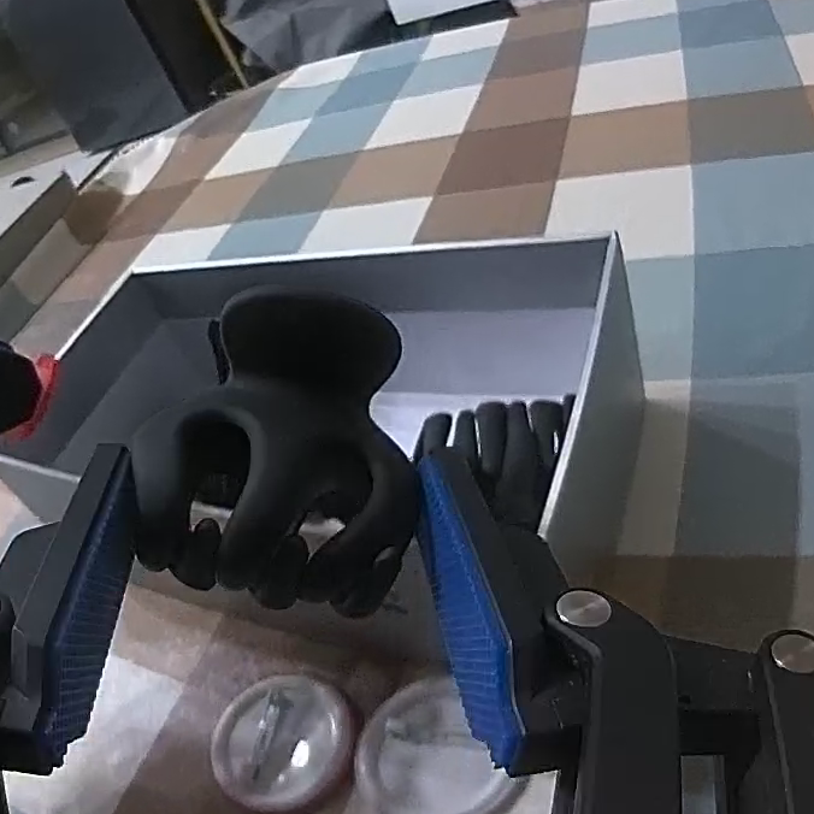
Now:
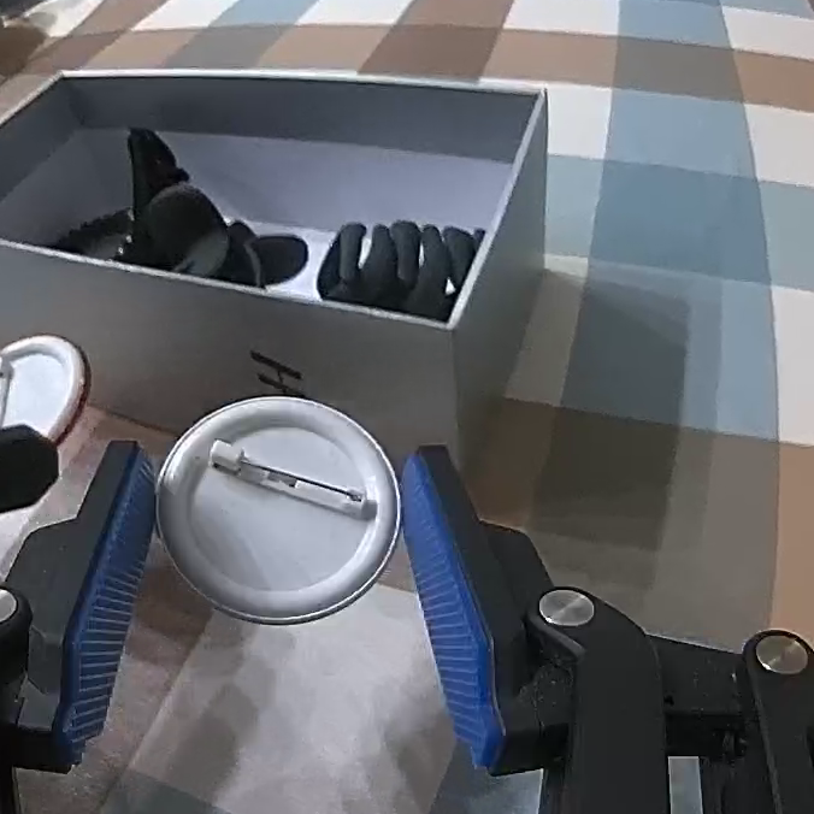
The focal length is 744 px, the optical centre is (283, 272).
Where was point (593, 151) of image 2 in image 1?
[681, 246]
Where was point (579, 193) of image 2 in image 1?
[673, 302]
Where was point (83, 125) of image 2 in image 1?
[165, 317]
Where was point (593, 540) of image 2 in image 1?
hidden
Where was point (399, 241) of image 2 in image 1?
[484, 429]
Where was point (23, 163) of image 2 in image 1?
[109, 368]
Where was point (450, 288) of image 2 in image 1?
[544, 474]
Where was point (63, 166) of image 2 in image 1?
[150, 361]
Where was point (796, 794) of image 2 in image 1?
on the gripper
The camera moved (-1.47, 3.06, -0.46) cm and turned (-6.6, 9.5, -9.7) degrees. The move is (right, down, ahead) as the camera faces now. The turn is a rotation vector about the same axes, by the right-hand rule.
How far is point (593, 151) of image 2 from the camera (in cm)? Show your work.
Match in image 1: (681, 246)
Lens distortion: too large to triangulate
Depth by eye ≈ 27.7 cm
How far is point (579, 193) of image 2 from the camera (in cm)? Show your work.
Match in image 1: (673, 302)
Lens distortion: too large to triangulate
Depth by eye ≈ 25.8 cm
